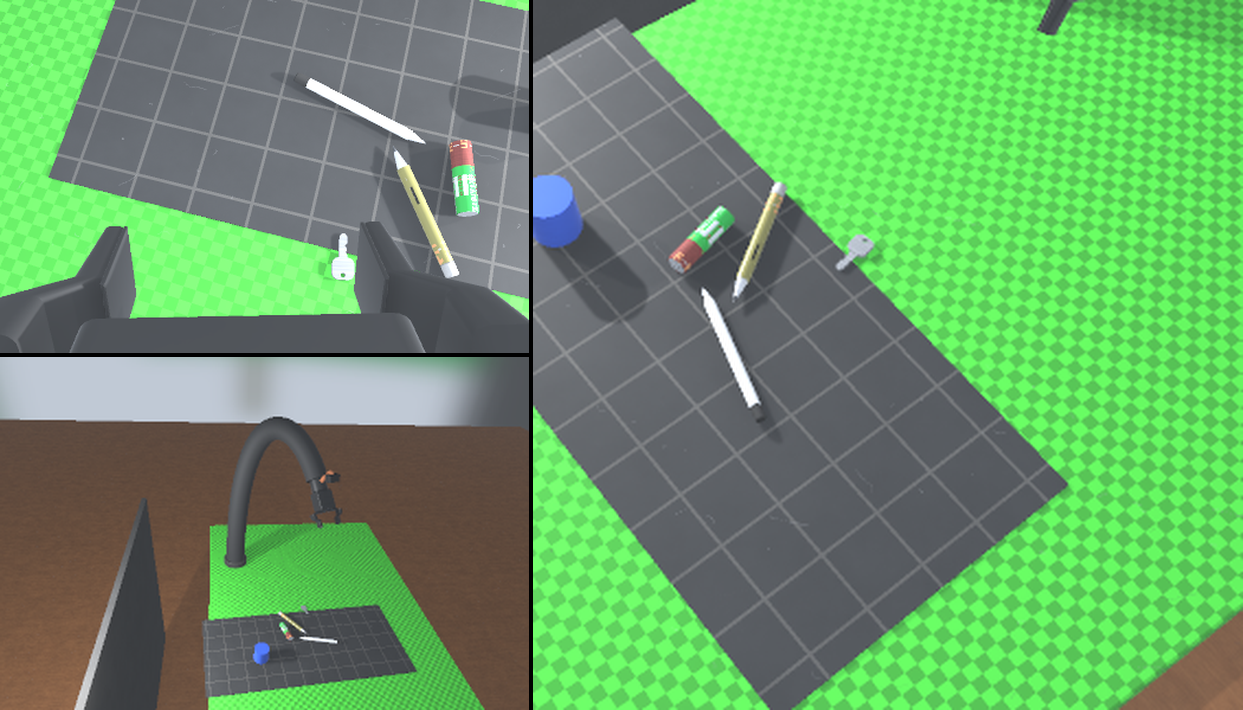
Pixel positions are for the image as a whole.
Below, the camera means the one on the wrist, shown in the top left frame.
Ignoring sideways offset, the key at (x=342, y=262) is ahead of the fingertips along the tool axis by 0.247 m.
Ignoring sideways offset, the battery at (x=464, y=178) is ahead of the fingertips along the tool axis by 0.281 m.
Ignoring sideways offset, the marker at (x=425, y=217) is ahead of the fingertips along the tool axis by 0.265 m.
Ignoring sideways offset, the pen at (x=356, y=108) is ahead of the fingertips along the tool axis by 0.336 m.
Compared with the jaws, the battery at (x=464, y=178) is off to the right.
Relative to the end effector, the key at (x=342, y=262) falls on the right.
